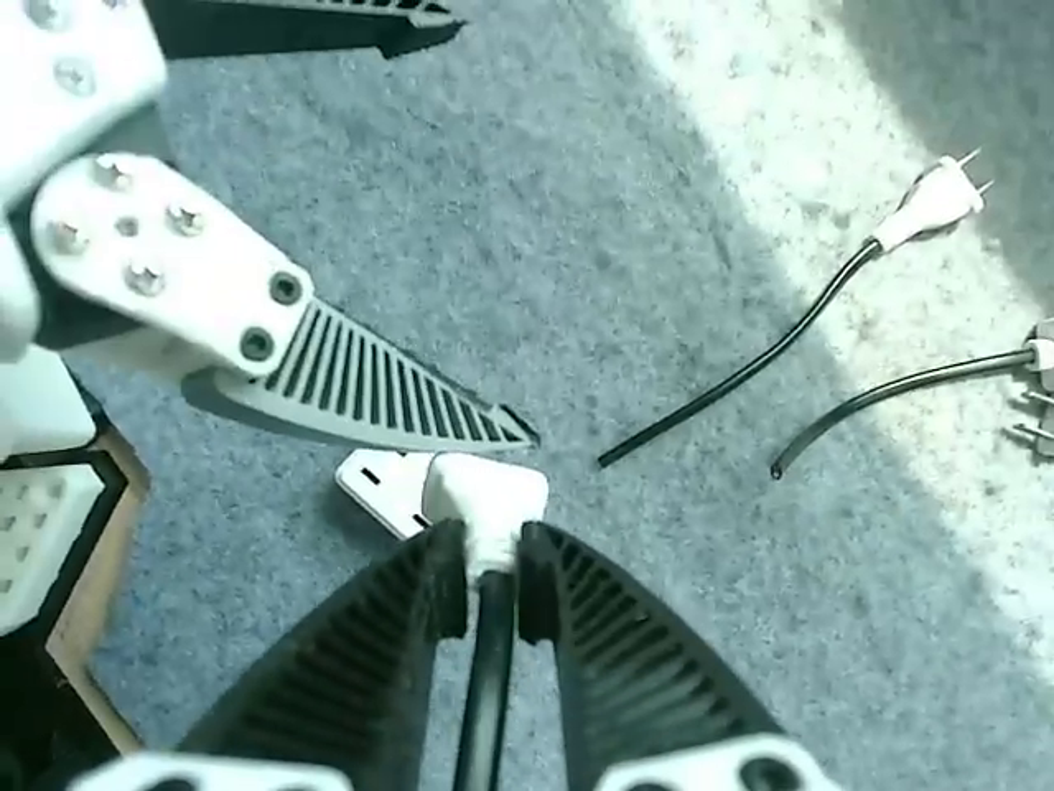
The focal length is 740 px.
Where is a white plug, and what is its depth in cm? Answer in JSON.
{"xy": [942, 196], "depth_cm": 27.3}
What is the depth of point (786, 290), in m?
0.27
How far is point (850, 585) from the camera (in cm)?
26.8
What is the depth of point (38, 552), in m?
0.23
